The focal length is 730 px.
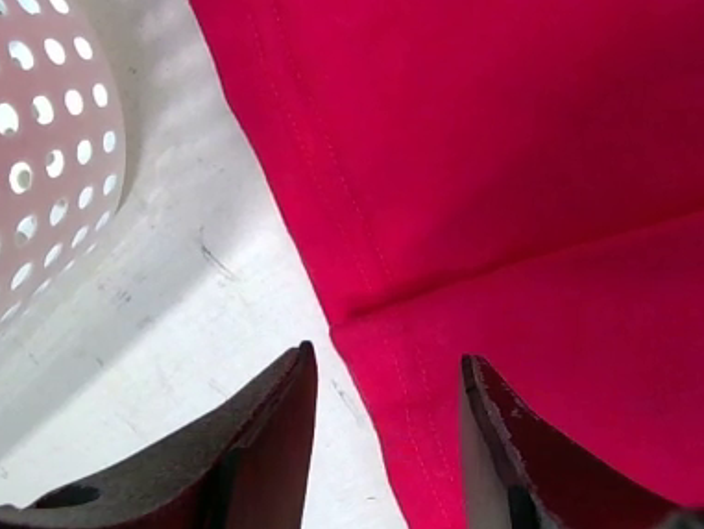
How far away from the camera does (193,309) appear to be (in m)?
0.221

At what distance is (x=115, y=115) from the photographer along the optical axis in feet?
0.614

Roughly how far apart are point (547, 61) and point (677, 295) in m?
0.062

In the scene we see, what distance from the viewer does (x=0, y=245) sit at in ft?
0.491

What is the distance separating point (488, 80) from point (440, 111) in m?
0.014

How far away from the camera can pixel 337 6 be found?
6.69 inches

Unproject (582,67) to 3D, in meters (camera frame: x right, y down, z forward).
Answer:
(0.051, -0.043, 0.155)

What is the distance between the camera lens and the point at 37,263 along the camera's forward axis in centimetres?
16.7

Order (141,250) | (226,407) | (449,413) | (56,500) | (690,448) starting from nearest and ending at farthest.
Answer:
(56,500) → (226,407) → (690,448) → (449,413) → (141,250)

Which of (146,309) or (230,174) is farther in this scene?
(146,309)

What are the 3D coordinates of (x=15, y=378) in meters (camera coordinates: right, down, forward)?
(-0.116, 0.040, 0.260)

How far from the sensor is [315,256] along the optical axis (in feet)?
0.642

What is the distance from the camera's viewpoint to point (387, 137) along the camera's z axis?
177 millimetres

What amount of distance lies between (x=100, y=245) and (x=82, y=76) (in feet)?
0.211

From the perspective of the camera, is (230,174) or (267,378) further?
(230,174)

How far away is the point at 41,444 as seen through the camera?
0.269 m

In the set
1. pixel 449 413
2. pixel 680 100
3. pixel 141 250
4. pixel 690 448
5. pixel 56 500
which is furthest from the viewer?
pixel 141 250

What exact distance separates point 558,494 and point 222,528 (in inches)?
1.45

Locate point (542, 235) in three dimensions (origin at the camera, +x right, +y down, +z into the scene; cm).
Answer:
(4.6, -0.7, 17.2)

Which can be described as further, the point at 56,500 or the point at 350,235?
the point at 350,235

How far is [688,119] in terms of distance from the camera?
0.495ft
